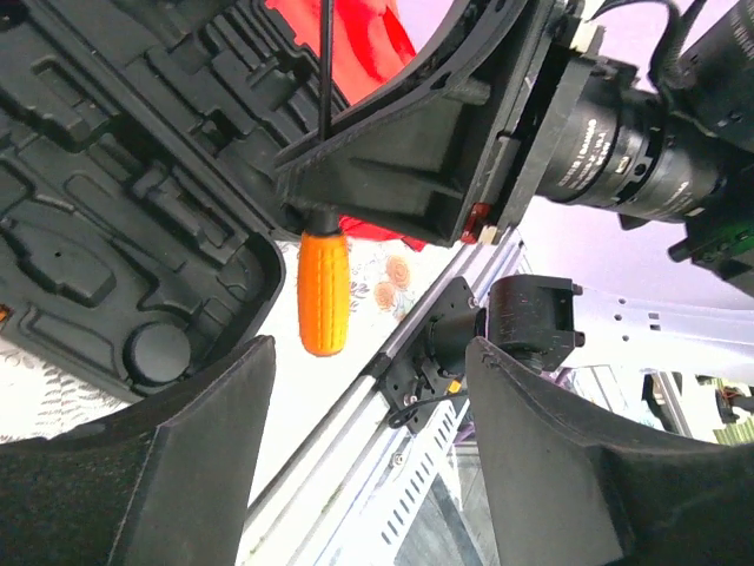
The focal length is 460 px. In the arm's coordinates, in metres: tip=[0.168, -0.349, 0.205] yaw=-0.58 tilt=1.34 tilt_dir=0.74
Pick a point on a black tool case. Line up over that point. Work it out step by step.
Black tool case: at (147, 112)
Where the gripper would land: (143, 395)
Offset right in the image: about -0.036 m
Offset up in the image: about 0.169 m
Image right, in the arm's axes = (cos(yaw), sin(yaw)) = (cos(-0.58), sin(-0.58)) = (0.836, -0.548)
Image up, in the arm's axes = (-sin(yaw), cos(yaw)) = (0.548, 0.836)
Move = offset right * image right + offset up * image up = -0.036 * (0.836, -0.548) + 0.169 * (0.548, 0.836) = (0.063, 0.161) m
Goal = tip + move = (0.168, -0.349) + (0.063, 0.161) = (0.231, -0.188) m
Distance to move = sqrt(0.063^2 + 0.161^2) = 0.173 m
Lined up before moving (within 0.02 m)? 0.173 >= 0.02, so no
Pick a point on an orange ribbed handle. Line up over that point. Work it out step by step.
Orange ribbed handle: at (323, 260)
Where the gripper would land: (143, 395)
Offset right in the image: about 0.020 m
Offset up in the image: about 0.052 m
Image right, in the arm's axes = (cos(yaw), sin(yaw)) = (cos(-0.58), sin(-0.58)) = (0.836, -0.548)
Image up, in the arm's axes = (-sin(yaw), cos(yaw)) = (0.548, 0.836)
Move = offset right * image right + offset up * image up = 0.020 * (0.836, -0.548) + 0.052 * (0.548, 0.836) = (0.045, 0.033) m
Goal = tip + move = (0.168, -0.349) + (0.045, 0.033) = (0.213, -0.316) m
Distance to move = sqrt(0.045^2 + 0.033^2) = 0.056 m
Lined up before moving (within 0.02 m)? 0.056 >= 0.02, so no
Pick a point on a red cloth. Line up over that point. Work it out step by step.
Red cloth: at (372, 47)
Where the gripper would land: (143, 395)
Offset right in the image: about 0.152 m
Offset up in the image: about 0.366 m
Image right, in the arm's axes = (cos(yaw), sin(yaw)) = (cos(-0.58), sin(-0.58)) = (0.836, -0.548)
Image up, in the arm's axes = (-sin(yaw), cos(yaw)) = (0.548, 0.836)
Move = offset right * image right + offset up * image up = 0.152 * (0.836, -0.548) + 0.366 * (0.548, 0.836) = (0.328, 0.223) m
Goal = tip + move = (0.168, -0.349) + (0.328, 0.223) = (0.496, -0.126) m
Distance to move = sqrt(0.328^2 + 0.223^2) = 0.397 m
Lined up before moving (within 0.02 m)? 0.397 >= 0.02, so no
